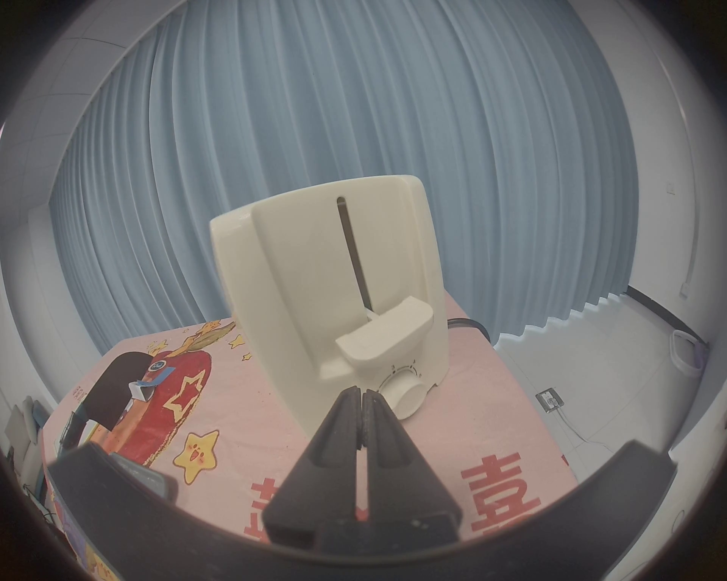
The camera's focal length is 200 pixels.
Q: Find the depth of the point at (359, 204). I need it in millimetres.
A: 88 mm
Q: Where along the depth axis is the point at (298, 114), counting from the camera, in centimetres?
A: 51.3 cm
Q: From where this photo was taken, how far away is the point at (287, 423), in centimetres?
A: 14.6 cm
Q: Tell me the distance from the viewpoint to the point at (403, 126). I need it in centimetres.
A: 55.2 cm
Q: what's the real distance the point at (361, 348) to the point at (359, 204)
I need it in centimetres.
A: 6.6 cm
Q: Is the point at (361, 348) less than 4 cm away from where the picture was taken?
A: No
